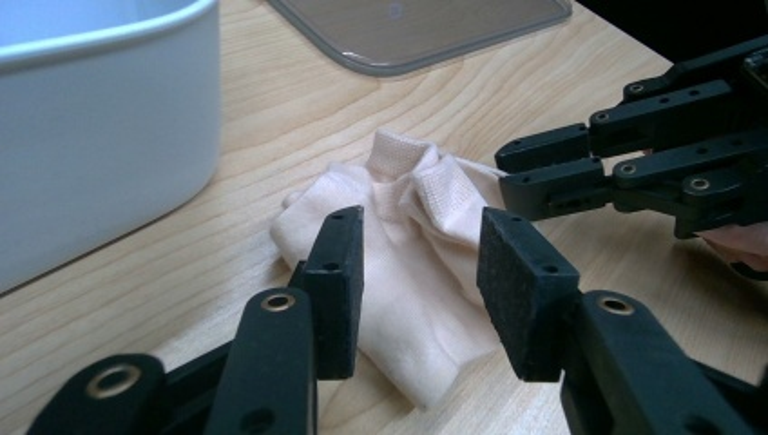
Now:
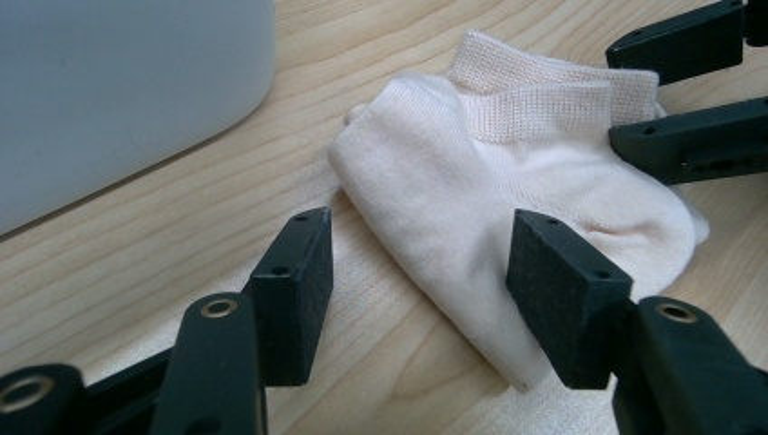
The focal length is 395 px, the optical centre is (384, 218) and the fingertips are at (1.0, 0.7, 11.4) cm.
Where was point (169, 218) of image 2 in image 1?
[124, 288]
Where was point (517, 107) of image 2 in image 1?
[414, 191]
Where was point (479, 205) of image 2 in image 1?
[387, 268]
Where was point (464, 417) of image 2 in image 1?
out of view
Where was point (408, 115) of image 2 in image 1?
[334, 200]
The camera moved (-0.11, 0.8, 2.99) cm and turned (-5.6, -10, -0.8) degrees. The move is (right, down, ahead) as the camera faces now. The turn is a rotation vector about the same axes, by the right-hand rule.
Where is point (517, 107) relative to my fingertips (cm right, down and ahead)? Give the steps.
Match in image 1: (414, 191)
Lens distortion: small
Corrected for the turn = (414, 191) rotated by (5.6, 10, 0.8) degrees = (487, 151)
Shift in y = 151 - 107 = 44 px
Pixels from centre = 151 - 218 = -67 px
Depth = (focal length * move down - pixels from centre * move ahead) / shift = (395 * 0.8 - (-67) * 2.99) / 44 = (316 - (-200.33)) / 44 = 516.33 / 44 = 11.7 cm
Right of the camera = (x - centre x) * depth / focal length = (517 - 384) * 11.7 / 395 = 3.9 cm
Down from the camera = (y - centre y) * depth / focal length = (107 - 218) * 11.7 / 395 = -3.3 cm
From the fingertips = (right, down, depth) - fingertips = (3.9, -3.3, 11.7) - (1.0, 0.7, 11.4) = (2.9, -4.0, 0.3) cm
Between the fingers? no
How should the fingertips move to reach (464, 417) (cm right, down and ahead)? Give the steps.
Match in image 1: out of view, so can't triangulate
Depth ≈ 9.7 cm
Right of the camera = (x - centre x) * depth / focal length = (464 - 384) * 9.7 / 395 = 2.0 cm
Down from the camera = (y - centre y) * depth / focal length = (417 - 218) * 9.7 / 395 = 4.9 cm
From the fingertips = (right, down, depth) - fingertips = (2.0, 4.9, 9.7) - (1.0, 0.7, 11.4) = (1.0, 4.2, -1.7) cm
Between the fingers? no
